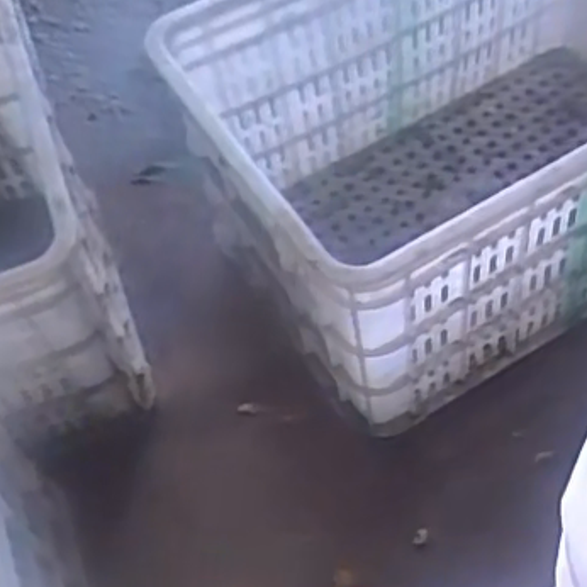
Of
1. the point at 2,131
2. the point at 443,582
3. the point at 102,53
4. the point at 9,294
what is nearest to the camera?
the point at 9,294

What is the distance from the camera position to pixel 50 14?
52.80 inches

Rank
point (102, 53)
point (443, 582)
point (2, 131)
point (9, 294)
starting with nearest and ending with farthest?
point (9, 294) < point (443, 582) < point (2, 131) < point (102, 53)

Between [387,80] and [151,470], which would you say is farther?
[387,80]

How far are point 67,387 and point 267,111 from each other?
35.3 centimetres

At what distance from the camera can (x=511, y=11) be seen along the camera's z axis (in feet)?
3.39

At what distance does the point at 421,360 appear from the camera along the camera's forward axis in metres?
0.85

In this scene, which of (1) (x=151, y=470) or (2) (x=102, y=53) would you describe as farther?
(2) (x=102, y=53)

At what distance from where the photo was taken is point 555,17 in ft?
3.43

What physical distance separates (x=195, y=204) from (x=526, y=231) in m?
0.47

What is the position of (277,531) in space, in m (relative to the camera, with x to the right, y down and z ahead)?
(-0.015, 0.218, 0.860)

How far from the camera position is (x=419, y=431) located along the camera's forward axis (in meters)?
0.92

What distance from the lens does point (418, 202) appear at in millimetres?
1073

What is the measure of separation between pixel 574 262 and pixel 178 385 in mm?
428

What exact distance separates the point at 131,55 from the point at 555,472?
0.78 m

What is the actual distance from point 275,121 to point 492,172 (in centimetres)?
24.9

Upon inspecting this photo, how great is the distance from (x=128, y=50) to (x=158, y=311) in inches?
16.64

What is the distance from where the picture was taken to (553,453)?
0.90 metres

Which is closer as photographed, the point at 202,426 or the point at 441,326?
the point at 441,326

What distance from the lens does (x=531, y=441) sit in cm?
91.1

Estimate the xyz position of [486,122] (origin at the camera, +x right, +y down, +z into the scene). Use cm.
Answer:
(21.7, -19.1, 107.4)

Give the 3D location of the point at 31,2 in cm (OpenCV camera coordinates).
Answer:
(-34.6, -38.5, 135.0)

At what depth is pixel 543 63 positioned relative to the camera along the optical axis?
3.464 feet
